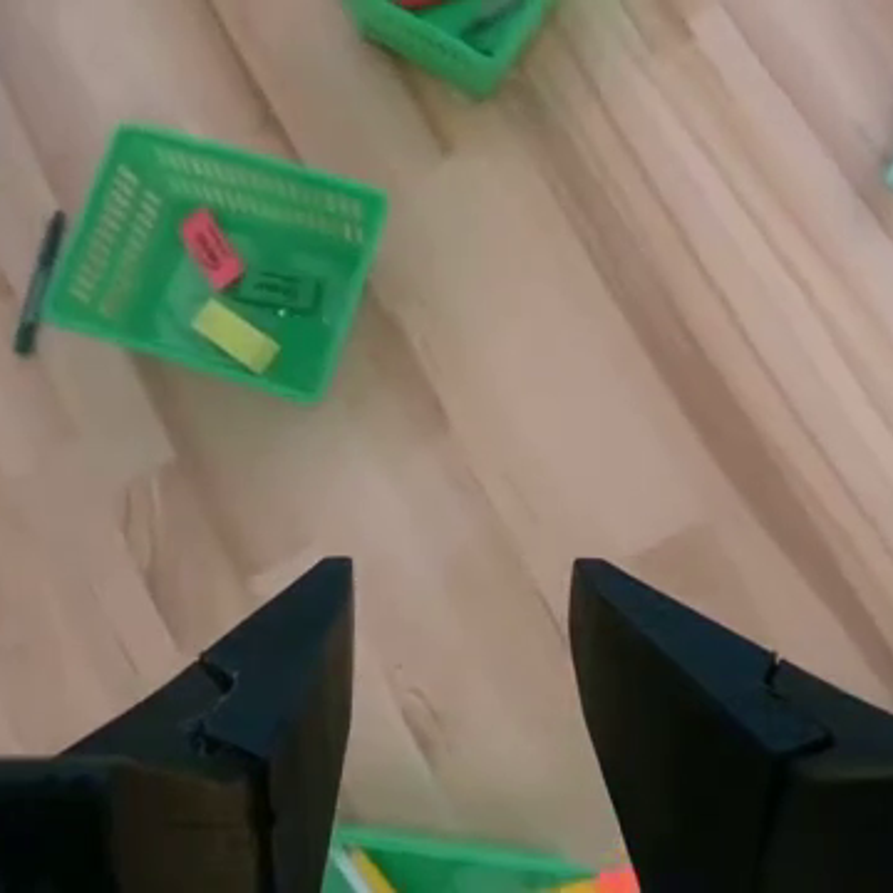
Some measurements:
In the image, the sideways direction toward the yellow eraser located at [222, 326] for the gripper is left.
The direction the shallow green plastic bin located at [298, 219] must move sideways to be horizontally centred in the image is right.
